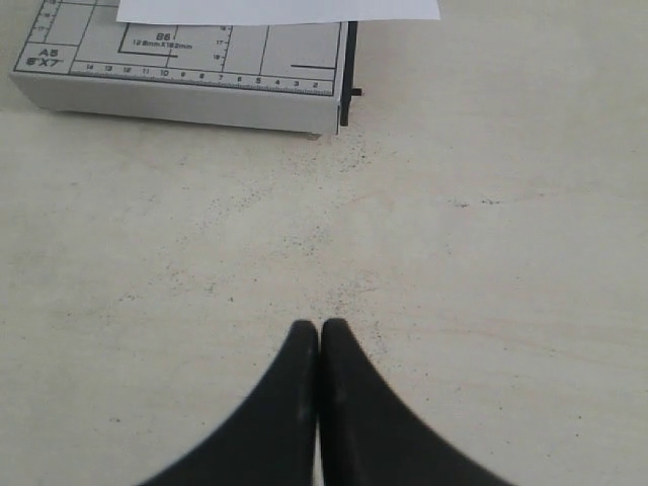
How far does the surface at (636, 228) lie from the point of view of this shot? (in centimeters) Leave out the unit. 26.7
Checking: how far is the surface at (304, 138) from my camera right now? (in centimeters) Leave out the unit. 29.5
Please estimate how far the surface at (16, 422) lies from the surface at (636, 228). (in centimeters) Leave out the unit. 32.4
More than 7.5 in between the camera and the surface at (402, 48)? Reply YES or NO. YES
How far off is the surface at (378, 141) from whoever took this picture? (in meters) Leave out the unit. 0.294
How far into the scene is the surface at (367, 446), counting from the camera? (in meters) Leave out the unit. 0.068
